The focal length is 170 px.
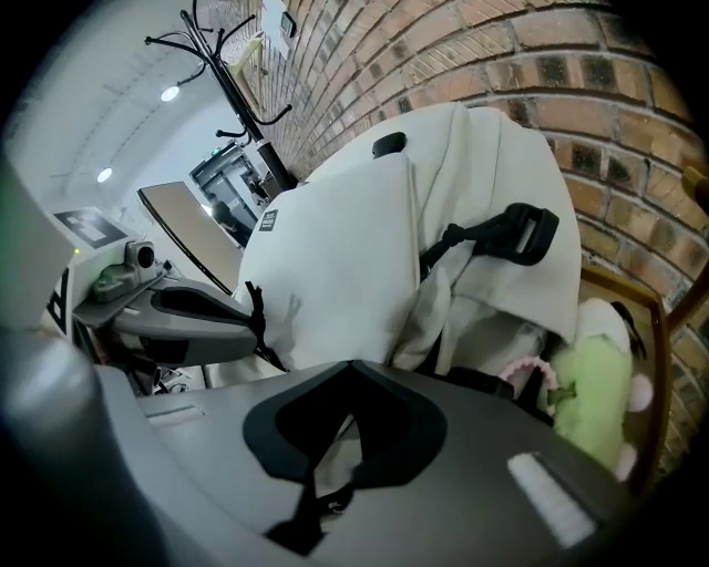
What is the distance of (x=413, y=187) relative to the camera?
83 millimetres

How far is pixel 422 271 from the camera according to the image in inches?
3.23

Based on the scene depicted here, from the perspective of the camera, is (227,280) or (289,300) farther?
(227,280)

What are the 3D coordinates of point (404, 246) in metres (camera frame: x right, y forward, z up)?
(0.025, 0.080, 0.017)

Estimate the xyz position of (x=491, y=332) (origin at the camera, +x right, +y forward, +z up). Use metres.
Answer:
(0.069, 0.068, -0.027)

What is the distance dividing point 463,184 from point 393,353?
0.355ft

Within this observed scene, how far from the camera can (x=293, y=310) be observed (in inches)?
5.06

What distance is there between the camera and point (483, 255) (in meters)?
0.077

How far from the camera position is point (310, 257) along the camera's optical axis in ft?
0.410

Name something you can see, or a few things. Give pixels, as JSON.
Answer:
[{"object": "black buckle strap", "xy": [521, 236]}, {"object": "cord", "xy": [257, 316]}]

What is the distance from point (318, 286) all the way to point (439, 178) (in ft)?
0.333

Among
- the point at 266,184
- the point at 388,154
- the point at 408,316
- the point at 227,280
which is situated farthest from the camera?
the point at 266,184

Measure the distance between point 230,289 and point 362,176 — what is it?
2.256m

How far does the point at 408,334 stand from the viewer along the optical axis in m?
0.084

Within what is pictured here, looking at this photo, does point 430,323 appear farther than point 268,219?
No

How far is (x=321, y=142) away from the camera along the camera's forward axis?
0.773 metres

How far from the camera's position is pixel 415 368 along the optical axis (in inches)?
3.33

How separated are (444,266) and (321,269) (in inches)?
3.06
